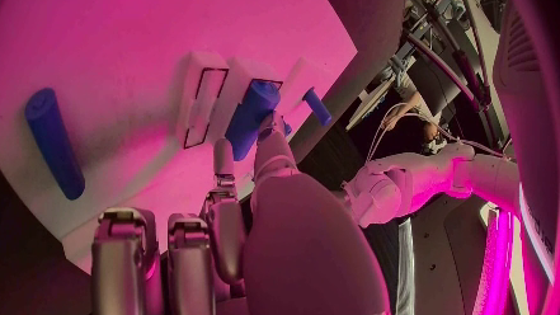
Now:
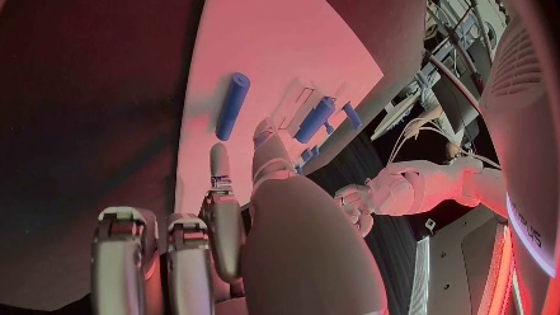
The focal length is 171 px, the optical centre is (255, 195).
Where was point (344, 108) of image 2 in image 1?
[306, 97]
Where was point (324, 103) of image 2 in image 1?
[257, 91]
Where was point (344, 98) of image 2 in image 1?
[305, 83]
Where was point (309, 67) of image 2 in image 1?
[217, 31]
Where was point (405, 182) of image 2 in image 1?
[390, 183]
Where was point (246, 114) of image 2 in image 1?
[116, 141]
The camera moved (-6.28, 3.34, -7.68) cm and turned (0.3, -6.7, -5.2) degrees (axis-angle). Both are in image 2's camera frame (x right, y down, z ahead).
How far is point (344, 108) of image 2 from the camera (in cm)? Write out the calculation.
In image 1: (306, 97)
Lens distortion: too large to triangulate
Depth: about 27.5 cm
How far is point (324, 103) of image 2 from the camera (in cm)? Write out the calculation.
In image 1: (257, 91)
Lens distortion: too large to triangulate
Depth: about 18.1 cm
